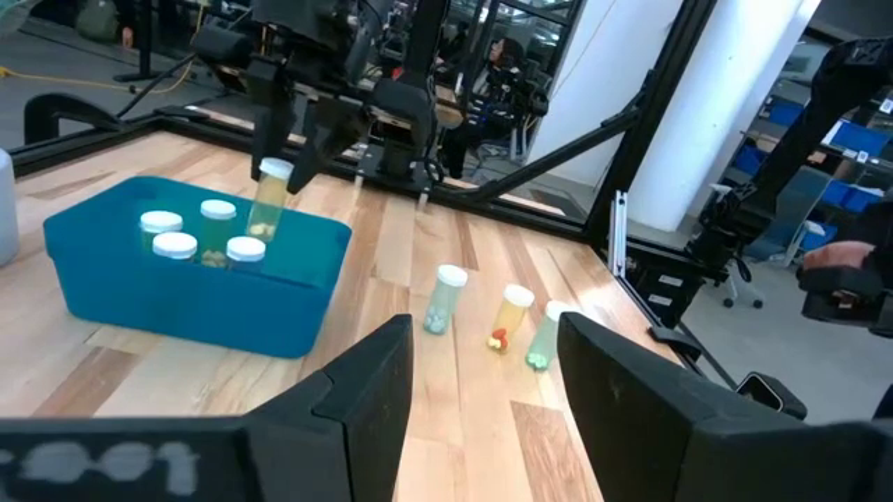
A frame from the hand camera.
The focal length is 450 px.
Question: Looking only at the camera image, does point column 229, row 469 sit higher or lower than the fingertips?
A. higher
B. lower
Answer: B

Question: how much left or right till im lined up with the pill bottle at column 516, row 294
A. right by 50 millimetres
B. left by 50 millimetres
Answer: A

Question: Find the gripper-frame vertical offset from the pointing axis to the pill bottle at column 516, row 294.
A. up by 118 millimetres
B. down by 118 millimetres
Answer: B

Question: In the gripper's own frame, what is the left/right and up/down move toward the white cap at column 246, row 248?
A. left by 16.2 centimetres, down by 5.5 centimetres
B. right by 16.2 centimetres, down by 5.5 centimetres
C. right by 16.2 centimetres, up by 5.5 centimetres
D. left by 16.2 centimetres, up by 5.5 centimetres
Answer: A

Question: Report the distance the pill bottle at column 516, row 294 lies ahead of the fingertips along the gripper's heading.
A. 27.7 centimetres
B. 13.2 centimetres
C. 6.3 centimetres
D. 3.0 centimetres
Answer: A

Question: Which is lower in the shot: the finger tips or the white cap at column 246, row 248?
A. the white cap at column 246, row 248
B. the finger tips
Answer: B

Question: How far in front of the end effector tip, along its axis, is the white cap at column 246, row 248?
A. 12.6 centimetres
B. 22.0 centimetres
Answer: B

